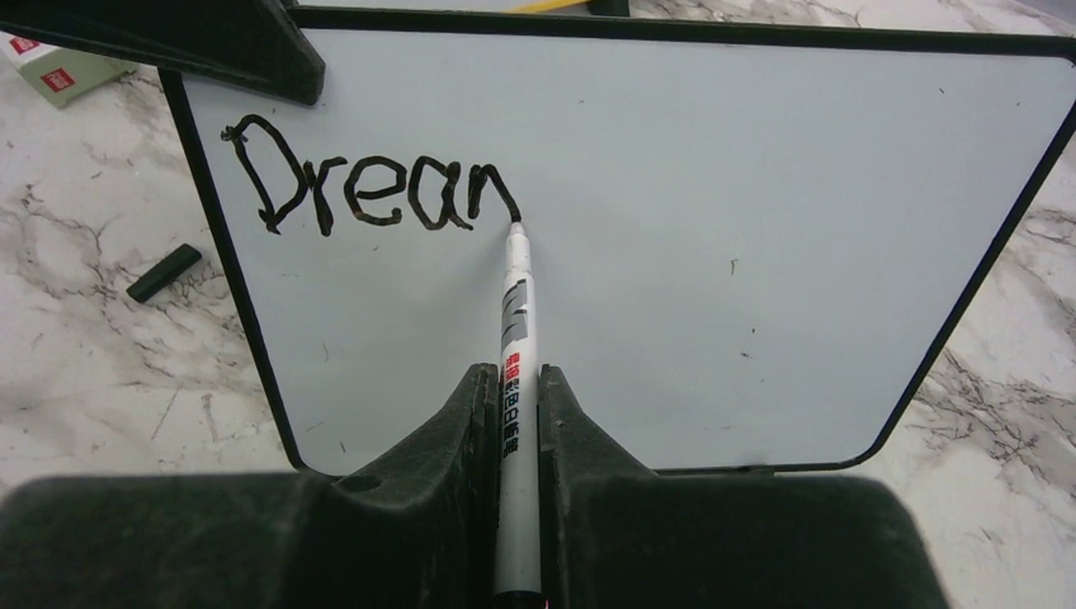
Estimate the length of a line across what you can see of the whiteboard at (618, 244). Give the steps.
True span ≈ 29.6 cm
Opposite edges: (217, 244), (1003, 244)
Apparent span = 1003 - 217 = 786 px
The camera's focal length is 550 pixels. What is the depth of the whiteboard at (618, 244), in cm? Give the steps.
Distance = focal length * true span / apparent span = 550 * 29.6 / 786 = 20.7 cm
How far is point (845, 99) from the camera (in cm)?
17.6
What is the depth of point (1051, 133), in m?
0.188
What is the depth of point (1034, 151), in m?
0.191
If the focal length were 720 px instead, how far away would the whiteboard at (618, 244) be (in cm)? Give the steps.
Distance = focal length * true span / apparent span = 720 * 29.6 / 786 = 27.1 cm
